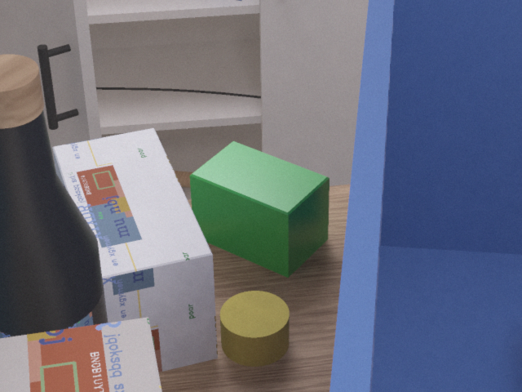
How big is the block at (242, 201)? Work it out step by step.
True span ~ 9.3 cm
Edges: (190, 182), (327, 234)
Span in pixels = sqrt((327 - 190)**2 + (234 - 182)**2) = 147 px
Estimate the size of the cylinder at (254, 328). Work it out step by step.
True span ~ 4.4 cm
Edges: (254, 291), (254, 366)
Span in pixels = 366 - 291 = 75 px
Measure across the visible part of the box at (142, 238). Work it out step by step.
True span ~ 14.9 cm
Edges: (107, 136), (186, 365)
Span in pixels = sqrt((186 - 107)**2 + (365 - 136)**2) = 242 px
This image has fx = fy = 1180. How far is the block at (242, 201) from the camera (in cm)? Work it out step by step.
Distance = focal length * true span / span in pixels = 1180 * 9.3 / 147 = 74.7 cm
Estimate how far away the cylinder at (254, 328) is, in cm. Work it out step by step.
Distance = focal length * true span / span in pixels = 1180 * 4.4 / 75 = 69.2 cm
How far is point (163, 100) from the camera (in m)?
1.765
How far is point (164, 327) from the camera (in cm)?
64.5
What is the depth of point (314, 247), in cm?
74.3
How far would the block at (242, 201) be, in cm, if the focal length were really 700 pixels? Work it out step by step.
Distance = focal length * true span / span in pixels = 700 * 9.3 / 147 = 44.3 cm
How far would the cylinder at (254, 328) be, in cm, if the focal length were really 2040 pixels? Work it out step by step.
Distance = focal length * true span / span in pixels = 2040 * 4.4 / 75 = 119.7 cm
